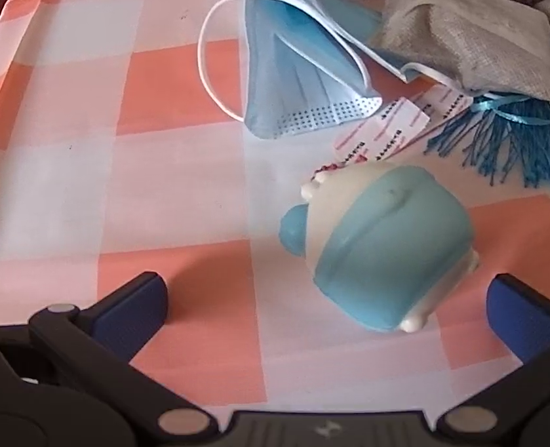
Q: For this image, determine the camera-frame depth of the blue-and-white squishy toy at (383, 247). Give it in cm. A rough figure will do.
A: About 12 centimetres
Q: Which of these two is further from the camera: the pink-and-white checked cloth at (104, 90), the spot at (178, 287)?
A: The pink-and-white checked cloth at (104, 90)
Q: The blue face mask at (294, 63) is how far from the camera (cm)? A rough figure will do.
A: About 19 centimetres
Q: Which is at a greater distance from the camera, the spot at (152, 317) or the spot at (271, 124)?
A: The spot at (271, 124)
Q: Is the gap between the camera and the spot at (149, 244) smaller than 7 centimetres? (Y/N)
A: N
